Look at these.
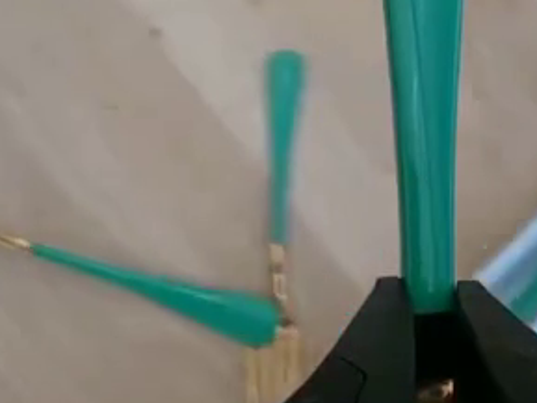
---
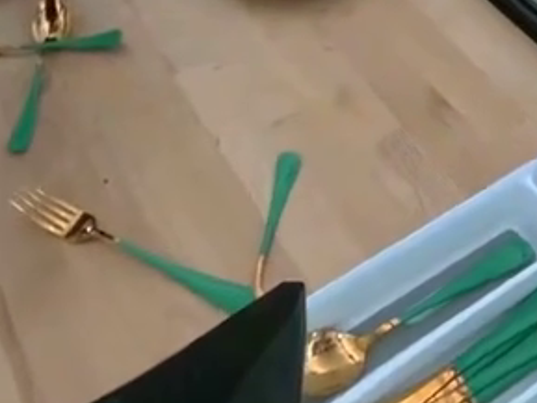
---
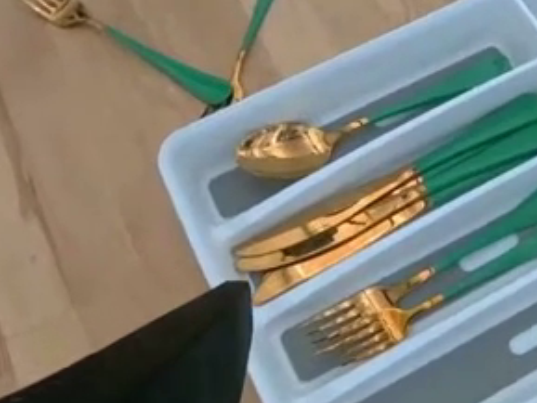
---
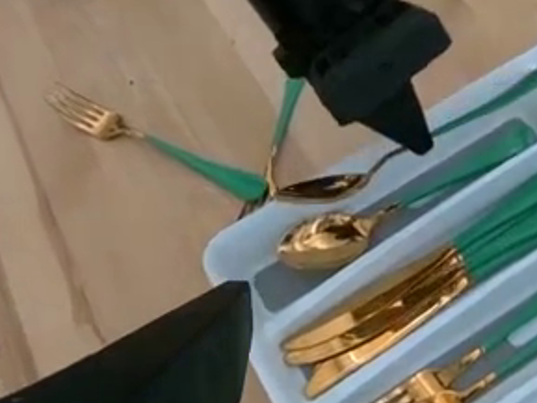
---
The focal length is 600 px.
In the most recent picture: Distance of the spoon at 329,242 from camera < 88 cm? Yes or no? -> yes
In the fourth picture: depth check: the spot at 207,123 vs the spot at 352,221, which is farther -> spot at 207,123
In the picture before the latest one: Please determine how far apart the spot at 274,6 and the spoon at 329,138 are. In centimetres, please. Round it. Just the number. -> 13
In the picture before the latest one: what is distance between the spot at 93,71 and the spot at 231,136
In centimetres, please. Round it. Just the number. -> 14
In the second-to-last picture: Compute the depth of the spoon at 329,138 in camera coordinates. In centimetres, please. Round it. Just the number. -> 41
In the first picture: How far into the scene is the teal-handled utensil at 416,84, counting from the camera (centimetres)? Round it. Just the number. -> 9
